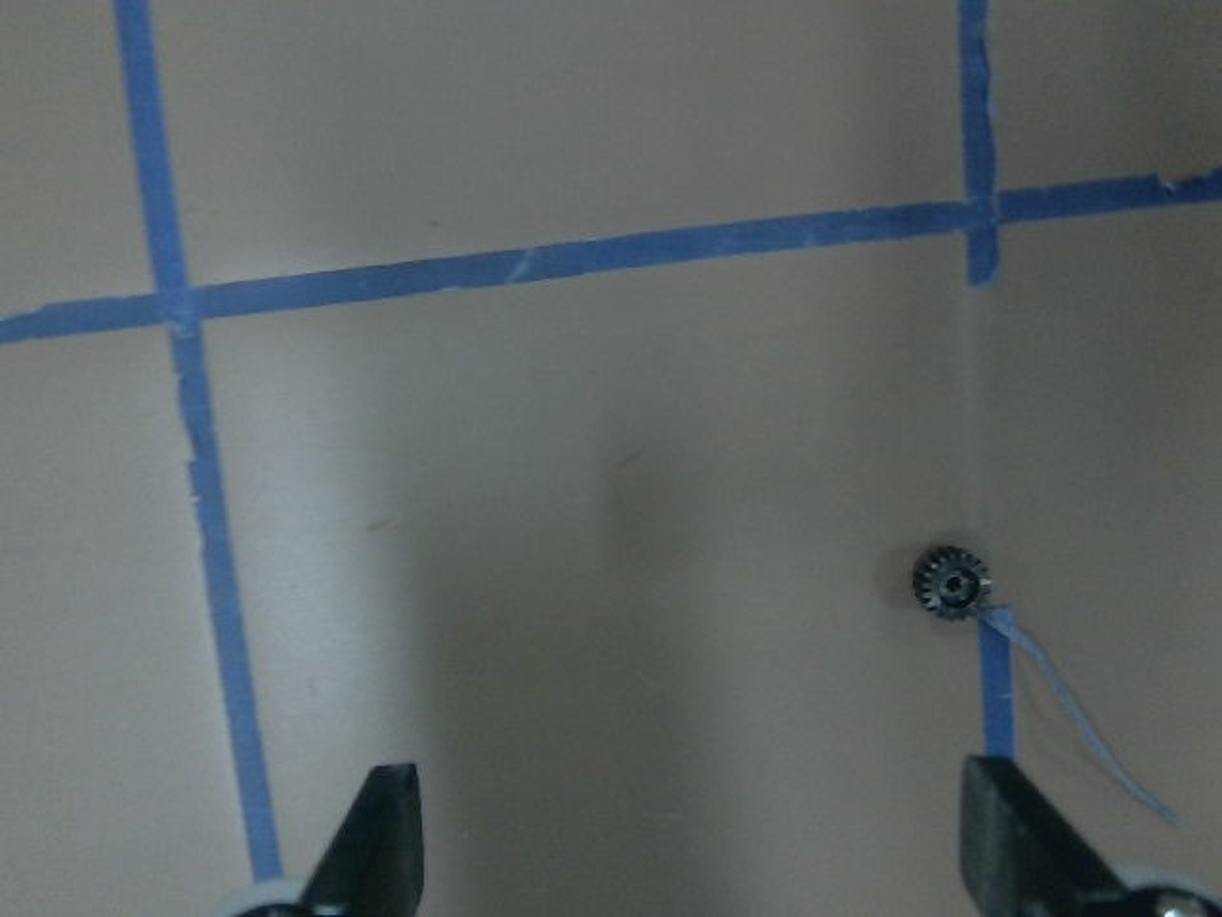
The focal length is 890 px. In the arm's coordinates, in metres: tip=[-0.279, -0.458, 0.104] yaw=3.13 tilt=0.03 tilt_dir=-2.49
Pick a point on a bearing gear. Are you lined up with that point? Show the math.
Bearing gear: pixel (948, 579)
Where the gripper would land: (648, 605)
Offset right in the image ≈ 0.095 m
Offset up in the image ≈ 0.007 m
Image right, in the arm's axes = (cos(yaw), sin(yaw)) = (cos(3.13), sin(3.13)) = (-1.000, 0.012)
Image up, in the arm's axes = (-sin(yaw), cos(yaw)) = (-0.012, -1.000)
Move = offset right × image right + offset up × image up = 0.095 × (-1.000, 0.012) + 0.007 × (-0.012, -1.000) = (-0.095, -0.006) m
New position = tip + move = (-0.279, -0.458) + (-0.095, -0.006) = (-0.374, -0.464) m
Length of the move = √((-0.095)² + (-0.006)²) = 0.095 m
Lined up (within 0.02 m)? 0.095 ≥ 0.02, so no
